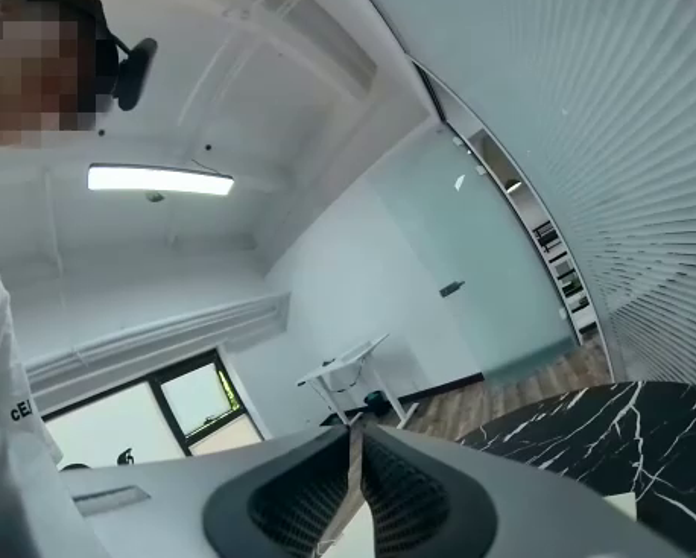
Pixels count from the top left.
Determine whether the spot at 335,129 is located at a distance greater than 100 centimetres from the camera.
yes
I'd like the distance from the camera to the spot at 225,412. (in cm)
That's 249.4 centimetres.
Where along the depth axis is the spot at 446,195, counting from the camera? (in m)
Depth: 1.868 metres.
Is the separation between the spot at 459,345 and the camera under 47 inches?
no
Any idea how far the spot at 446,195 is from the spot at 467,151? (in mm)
About 426 millimetres, straight-line.
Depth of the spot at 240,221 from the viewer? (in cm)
326.8 centimetres from the camera.
